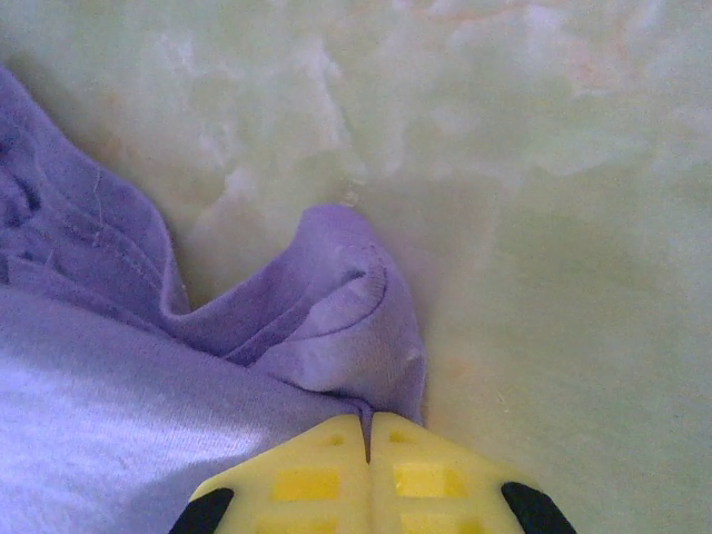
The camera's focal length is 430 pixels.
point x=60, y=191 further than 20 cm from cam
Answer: no
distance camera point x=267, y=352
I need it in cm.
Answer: 10.0
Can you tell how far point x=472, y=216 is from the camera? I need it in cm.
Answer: 8.7
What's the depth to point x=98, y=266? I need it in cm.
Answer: 12.3
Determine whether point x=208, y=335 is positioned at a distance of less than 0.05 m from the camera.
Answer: no
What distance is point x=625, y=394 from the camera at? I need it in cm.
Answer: 7.8
